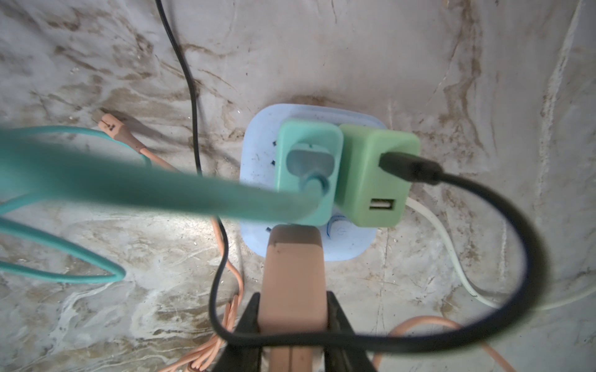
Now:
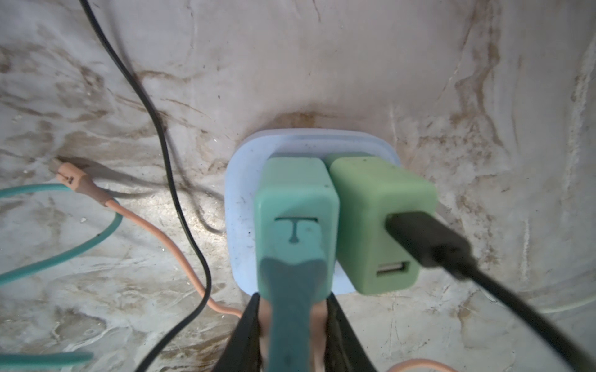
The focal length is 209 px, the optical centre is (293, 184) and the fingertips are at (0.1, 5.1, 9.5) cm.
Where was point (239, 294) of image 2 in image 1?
[240, 260]
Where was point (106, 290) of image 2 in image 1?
[118, 241]
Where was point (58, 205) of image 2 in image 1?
[92, 153]
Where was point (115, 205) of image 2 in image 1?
[147, 152]
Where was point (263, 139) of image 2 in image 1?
[280, 106]
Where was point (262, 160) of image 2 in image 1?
[277, 123]
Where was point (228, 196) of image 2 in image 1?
[245, 153]
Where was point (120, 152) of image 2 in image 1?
[156, 110]
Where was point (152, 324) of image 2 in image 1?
[155, 281]
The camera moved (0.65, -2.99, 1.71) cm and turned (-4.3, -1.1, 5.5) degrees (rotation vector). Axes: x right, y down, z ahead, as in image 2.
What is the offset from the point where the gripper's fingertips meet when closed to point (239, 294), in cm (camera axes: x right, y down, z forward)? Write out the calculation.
Match in image 1: (240, 260)
Lens distortion: small
Without the rotation = (240, 260) rotated by (4.3, 1.1, -5.5) degrees = (252, 247)
Parallax in y = 247 - 294 = -47 px
Pixels from centre = 247 - 184 = 63 px
Depth = (focal length * move down - pixels from centre * move ahead) / parallax = (209 * (-2.99) - 63 * 1.71) / (-47) = (-624.91 - 107.73) / (-47) = -732.64 / (-47) = 15.6 cm
Right of the camera ≈ -4.0 cm
Down from the camera ≈ 7.6 cm
Offset = (right, down, depth) - fingertips = (-4.0, 7.6, 15.6) - (0.1, 5.1, 9.5) = (-4.1, 2.5, 6.1) cm
Between the fingers? no
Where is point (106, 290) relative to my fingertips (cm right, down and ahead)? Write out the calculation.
Match in image 1: (118, 241)
Lens distortion: small
Without the rotation = (118, 241) rotated by (4.3, 1.1, -5.5) degrees = (133, 239)
Parallax in y = 239 - 290 = -51 px
Pixels from centre = 239 - 184 = 55 px
Depth = (focal length * move down - pixels from centre * move ahead) / parallax = (209 * (-2.99) - 55 * 1.71) / (-51) = (-624.91 - 94.05) / (-51) = -718.96 / (-51) = 14.1 cm
Right of the camera ≈ -12.7 cm
Down from the camera ≈ 6.7 cm
Offset = (right, down, depth) - fingertips = (-12.7, 6.7, 14.1) - (0.1, 5.1, 9.5) = (-12.8, 1.6, 4.6) cm
Between the fingers? no
